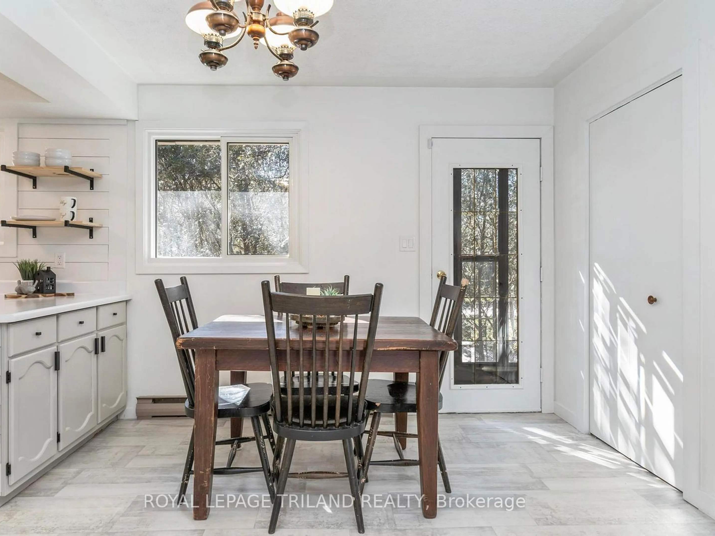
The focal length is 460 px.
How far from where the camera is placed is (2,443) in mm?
1930

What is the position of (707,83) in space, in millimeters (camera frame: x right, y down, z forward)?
(1513, -799, 2084)

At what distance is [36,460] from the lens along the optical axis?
7.04 ft

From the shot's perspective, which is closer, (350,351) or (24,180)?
(350,351)

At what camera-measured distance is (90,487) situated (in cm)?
219

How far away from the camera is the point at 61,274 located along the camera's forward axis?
10.6 feet

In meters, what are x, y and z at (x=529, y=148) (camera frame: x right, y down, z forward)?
(1.27, -0.89, 3.51)

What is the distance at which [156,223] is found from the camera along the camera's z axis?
135 inches

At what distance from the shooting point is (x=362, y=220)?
3428 mm

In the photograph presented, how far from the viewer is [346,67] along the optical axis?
121 inches

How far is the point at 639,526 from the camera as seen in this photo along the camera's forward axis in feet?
6.49

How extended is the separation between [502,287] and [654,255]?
46.6 inches

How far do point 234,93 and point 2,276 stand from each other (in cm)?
210

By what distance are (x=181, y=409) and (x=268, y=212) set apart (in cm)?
156

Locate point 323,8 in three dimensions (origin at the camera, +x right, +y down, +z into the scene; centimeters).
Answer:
(-12, -92, 163)

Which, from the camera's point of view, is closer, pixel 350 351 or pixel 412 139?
pixel 350 351

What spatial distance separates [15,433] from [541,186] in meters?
3.53

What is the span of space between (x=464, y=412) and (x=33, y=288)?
313 centimetres

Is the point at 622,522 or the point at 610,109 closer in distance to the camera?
the point at 622,522

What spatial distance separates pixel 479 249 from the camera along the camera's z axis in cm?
350

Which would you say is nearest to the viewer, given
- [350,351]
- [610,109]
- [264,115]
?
[350,351]

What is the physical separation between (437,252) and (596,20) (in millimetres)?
1666

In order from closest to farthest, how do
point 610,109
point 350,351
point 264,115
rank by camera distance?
point 350,351
point 610,109
point 264,115
